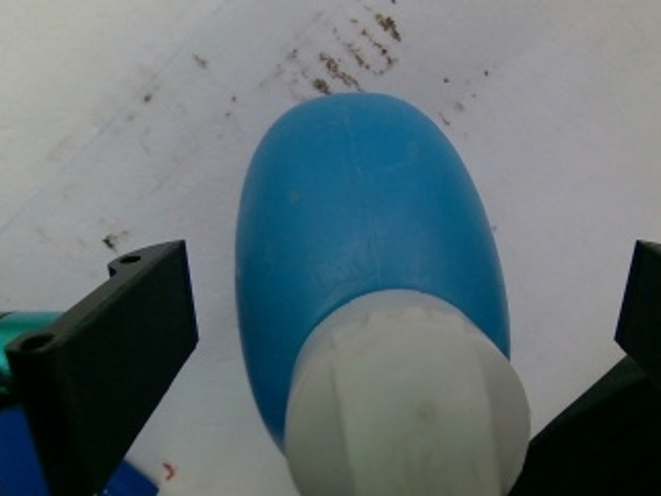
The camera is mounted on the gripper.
Q1. Please verify whether the lens is less than 20 in from the surface at (x=108, y=32). Write 1 for yes and 0 for no.
A1. 1

Q2. How far from the surface at (x=622, y=85) is the surface at (x=447, y=118)? Answer in inches. Digits only.
A2. 3.9

Q3. How far apart, point to point, are the surface at (x=521, y=313) and the surface at (x=232, y=358)? Answer in inches. Digits only.
A3. 6.6

Q4. What is the distance between the camera and the surface at (x=521, y=29)? Answer in inches. Digits only.
A4. 8.9

Q5. how far away is the surface at (x=232, y=358) from the camera in this shot
Answer in inches. Digits only.
A5. 10.0

Q6. Find the depth of the surface at (x=521, y=313). Answer in inches. Digits only.
A6. 10.0

